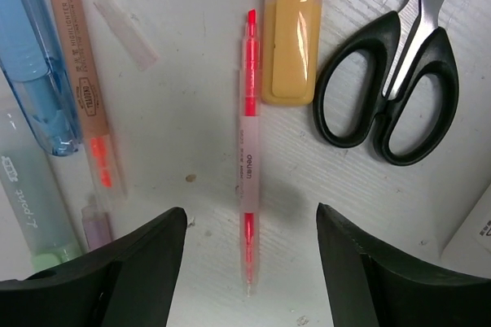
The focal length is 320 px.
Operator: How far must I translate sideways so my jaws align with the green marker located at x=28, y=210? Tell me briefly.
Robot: That's 4.5 inches to the left.
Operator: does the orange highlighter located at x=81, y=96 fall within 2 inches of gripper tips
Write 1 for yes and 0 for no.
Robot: 0
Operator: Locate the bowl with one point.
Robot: I can't tell, because I don't see any bowl.
